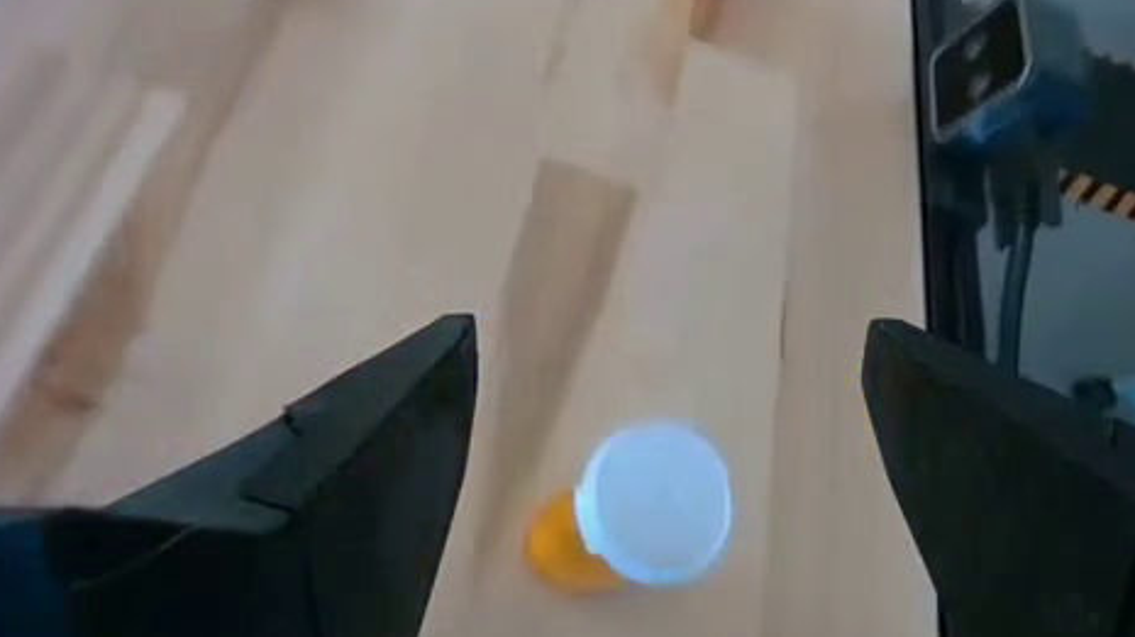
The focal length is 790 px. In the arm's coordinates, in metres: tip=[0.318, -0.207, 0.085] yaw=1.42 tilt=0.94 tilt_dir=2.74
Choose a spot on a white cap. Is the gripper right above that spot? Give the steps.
White cap: at (623, 508)
Where the gripper would land: (517, 509)
Error right in the picture: about 0.005 m
Error up in the picture: about -0.013 m
Picture right, in the arm's axes = (cos(yaw), sin(yaw)) = (cos(1.42), sin(1.42)) = (0.150, 0.989)
Picture up, in the arm's axes = (-sin(yaw), cos(yaw)) = (-0.989, 0.150)
Move = error right * picture right + error up * picture up = 0.005 * (0.150, 0.989) + (-0.013) * (-0.989, 0.150) = (0.014, 0.003) m
Goal = tip + move = (0.318, -0.207) + (0.014, 0.003) = (0.332, -0.204) m
Length of the move = sqrt(0.014^2 + 0.003^2) = 0.014 m
Lined up (within 0.02 m)? 0.014 < 0.02, so yes
